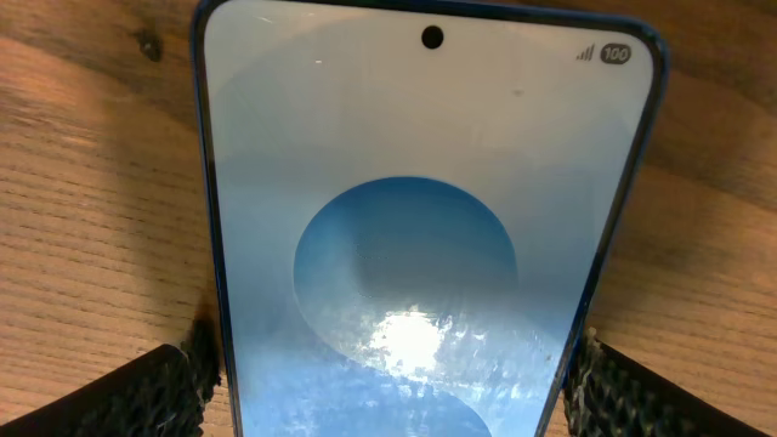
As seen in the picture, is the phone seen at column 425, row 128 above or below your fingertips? above
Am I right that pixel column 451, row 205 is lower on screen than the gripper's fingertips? no
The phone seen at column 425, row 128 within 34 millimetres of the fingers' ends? no
